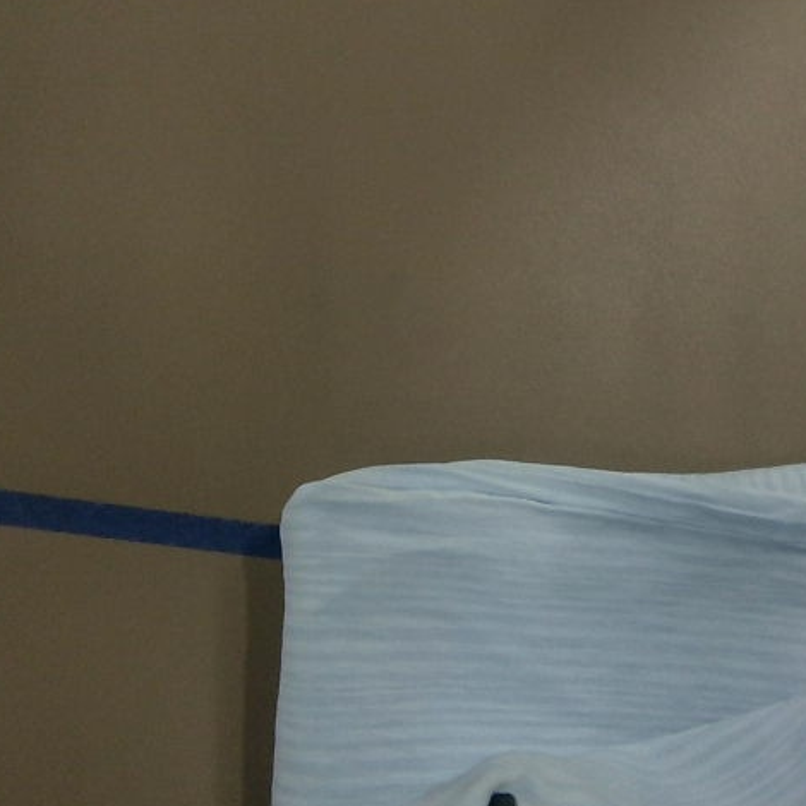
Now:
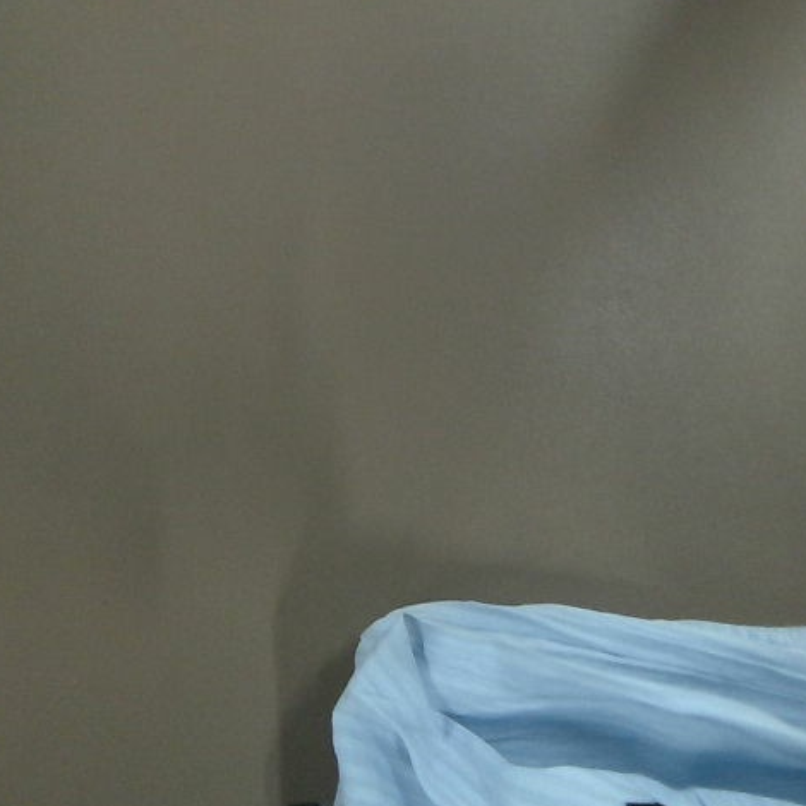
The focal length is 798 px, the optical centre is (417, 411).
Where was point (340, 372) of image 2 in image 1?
[331, 133]
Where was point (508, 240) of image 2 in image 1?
[506, 27]
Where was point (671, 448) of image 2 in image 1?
[655, 236]
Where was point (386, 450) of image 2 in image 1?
[372, 210]
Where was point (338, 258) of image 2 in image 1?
[336, 27]
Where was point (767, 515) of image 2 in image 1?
[746, 307]
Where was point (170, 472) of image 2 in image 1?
[157, 209]
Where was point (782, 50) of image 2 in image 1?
out of view
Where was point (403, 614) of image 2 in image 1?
moved
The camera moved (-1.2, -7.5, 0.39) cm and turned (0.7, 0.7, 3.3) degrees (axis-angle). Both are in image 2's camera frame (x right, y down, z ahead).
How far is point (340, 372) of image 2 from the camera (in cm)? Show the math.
Same point in image 1: (331, 133)
Lens distortion: small
With the camera's turn undone = (331, 133) rotated by (-0.7, -0.7, -3.3) degrees = (306, 149)
Shift in y = 149 - 372 = -223 px
Pixels from centre = 149 - 411 = -262 px
Depth = (focal length * move down - pixels from centre * move ahead) / shift = (798 * (-7.5) - (-262) * 0.39) / (-223) = (-5985 - (-102.18)) / (-223) = -5882.82 / (-223) = 26.4 cm
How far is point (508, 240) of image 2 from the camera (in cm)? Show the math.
Same point in image 1: (506, 27)
Lens distortion: small
With the camera's turn undone = (506, 27) rotated by (-0.7, -0.7, -3.3) degrees = (474, 35)
Shift in y = 35 - 240 = -205 px
Pixels from centre = 35 - 411 = -376 px
Depth = (focal length * move down - pixels from centre * move ahead) / shift = (798 * (-7.5) - (-376) * 0.39) / (-205) = (-5985 - (-146.64)) / (-205) = -5838.36 / (-205) = 28.5 cm
